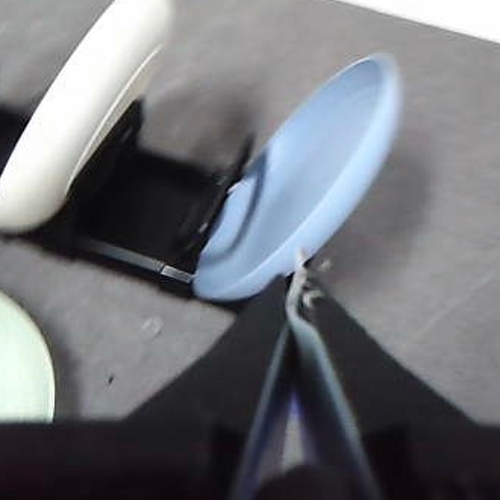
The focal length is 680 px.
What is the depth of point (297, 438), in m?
0.43
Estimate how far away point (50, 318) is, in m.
0.46
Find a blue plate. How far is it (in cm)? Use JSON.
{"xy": [323, 158], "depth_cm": 49.4}
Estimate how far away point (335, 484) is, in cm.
8.2
